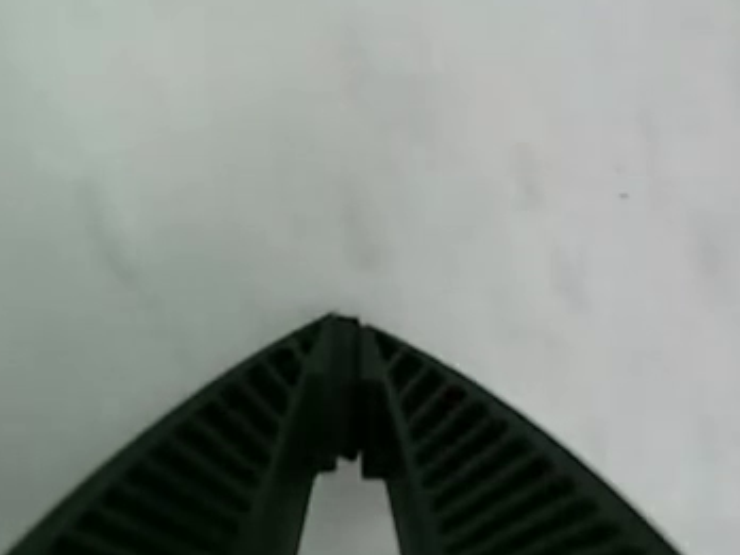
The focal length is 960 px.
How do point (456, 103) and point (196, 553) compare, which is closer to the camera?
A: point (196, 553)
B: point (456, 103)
A
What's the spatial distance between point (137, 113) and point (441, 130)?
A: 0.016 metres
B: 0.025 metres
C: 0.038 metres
C
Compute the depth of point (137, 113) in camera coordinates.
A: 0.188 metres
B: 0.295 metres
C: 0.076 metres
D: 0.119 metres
D
